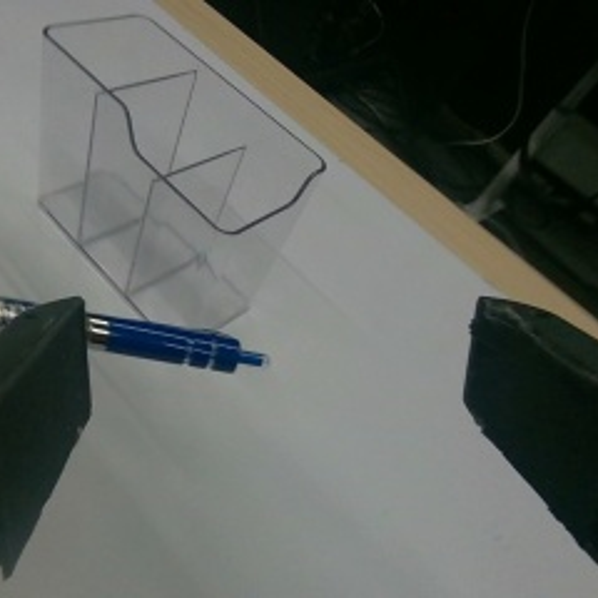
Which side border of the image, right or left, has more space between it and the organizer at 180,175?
Right.

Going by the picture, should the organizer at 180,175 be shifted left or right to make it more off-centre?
Left.

